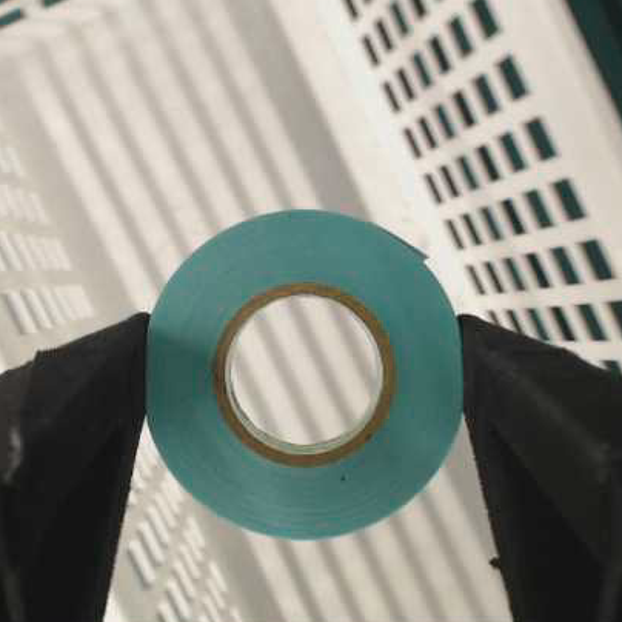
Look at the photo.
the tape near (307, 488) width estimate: 4.6 centimeters
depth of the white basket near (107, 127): 32.0 centimeters
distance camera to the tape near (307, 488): 15.7 centimeters
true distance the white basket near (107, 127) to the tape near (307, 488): 19.5 centimeters
